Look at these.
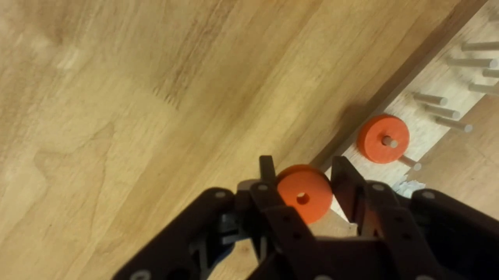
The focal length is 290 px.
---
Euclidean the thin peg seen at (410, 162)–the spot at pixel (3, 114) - 30.1 centimetres
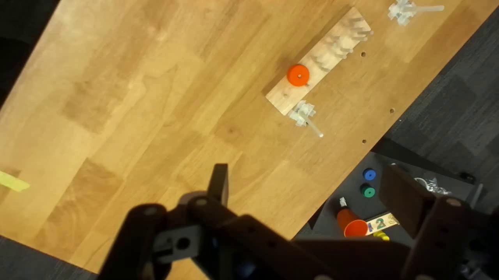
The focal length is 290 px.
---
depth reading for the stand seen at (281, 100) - 52.5 centimetres
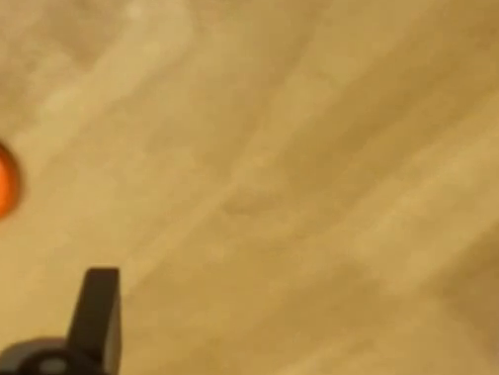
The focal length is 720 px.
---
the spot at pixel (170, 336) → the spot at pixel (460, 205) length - 13.2 centimetres
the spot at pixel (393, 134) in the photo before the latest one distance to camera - 145.1 centimetres
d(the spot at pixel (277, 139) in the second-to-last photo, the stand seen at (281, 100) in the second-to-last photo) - 7.9 centimetres
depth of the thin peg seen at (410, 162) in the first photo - 22.5 centimetres
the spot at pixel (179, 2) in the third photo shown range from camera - 28.9 centimetres
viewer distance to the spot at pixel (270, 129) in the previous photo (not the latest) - 54.9 centimetres
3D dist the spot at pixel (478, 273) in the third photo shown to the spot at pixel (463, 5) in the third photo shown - 10.3 centimetres
